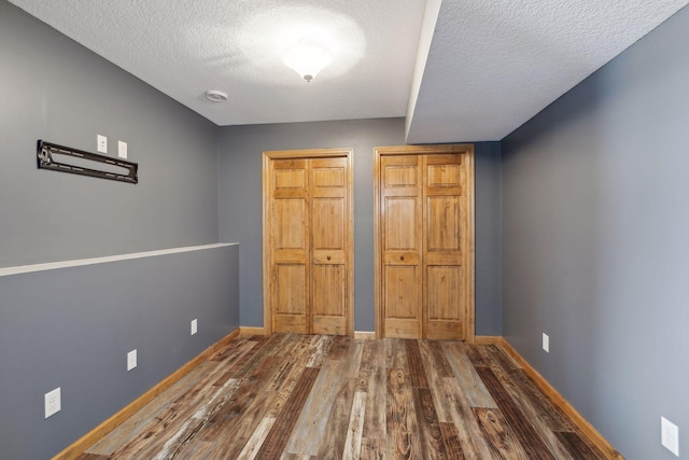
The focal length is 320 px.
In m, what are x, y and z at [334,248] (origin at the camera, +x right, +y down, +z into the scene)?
(-0.11, 0.20, 3.59)

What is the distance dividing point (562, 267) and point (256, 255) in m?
2.89

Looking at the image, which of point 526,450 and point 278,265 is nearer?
point 526,450

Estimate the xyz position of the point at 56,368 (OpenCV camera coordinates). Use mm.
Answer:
(-1490, 719, 1668)

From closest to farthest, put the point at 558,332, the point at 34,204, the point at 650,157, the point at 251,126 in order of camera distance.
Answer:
the point at 650,157 < the point at 34,204 < the point at 558,332 < the point at 251,126

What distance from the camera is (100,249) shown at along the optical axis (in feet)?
7.00

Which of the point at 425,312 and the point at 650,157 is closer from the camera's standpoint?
the point at 650,157

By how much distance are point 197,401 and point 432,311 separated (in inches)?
91.9

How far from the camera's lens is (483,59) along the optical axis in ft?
5.33

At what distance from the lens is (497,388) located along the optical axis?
244cm

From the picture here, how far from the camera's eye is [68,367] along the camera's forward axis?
1733mm

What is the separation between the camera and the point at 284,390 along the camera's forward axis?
95.7 inches

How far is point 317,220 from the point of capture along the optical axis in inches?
142

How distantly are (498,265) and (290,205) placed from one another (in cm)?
235

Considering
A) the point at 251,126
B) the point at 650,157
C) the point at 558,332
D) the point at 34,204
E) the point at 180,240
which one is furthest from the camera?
the point at 251,126

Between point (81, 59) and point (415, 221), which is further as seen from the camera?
point (415, 221)

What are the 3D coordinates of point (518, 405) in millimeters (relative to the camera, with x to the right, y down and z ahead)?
(1185, 1196, 2197)

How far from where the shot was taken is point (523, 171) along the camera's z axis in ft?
9.24

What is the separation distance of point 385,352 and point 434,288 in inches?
34.3

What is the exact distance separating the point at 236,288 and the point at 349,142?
2.06m

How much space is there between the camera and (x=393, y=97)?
2.90m

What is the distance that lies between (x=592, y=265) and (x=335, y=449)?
5.91 feet

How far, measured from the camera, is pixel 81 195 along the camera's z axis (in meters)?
2.01
